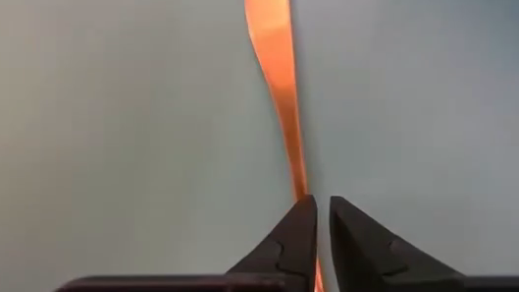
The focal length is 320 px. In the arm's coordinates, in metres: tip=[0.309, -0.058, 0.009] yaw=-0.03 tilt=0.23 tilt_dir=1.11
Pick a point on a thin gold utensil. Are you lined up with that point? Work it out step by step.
Thin gold utensil: pixel (268, 16)
Where the gripper would land: (317, 198)
Gap right in the image: about -0.018 m
Gap up in the image: about 0.066 m
Image right, in the arm's axes = (cos(yaw), sin(yaw)) = (cos(-0.03), sin(-0.03)) = (1.000, -0.030)
Image up, in the arm's axes = (-sin(yaw), cos(yaw)) = (0.030, 1.000)
Move = gap right * image right + gap up * image up = -0.018 * (1.000, -0.030) + 0.066 * (0.030, 1.000) = (-0.016, 0.067) m
Goal = tip + move = (0.309, -0.058) + (-0.016, 0.067) = (0.293, 0.009) m
Distance to move = sqrt((-0.016)^2 + 0.067^2) = 0.069 m
Lined up (within 0.02 m)? 0.069 >= 0.02, so no
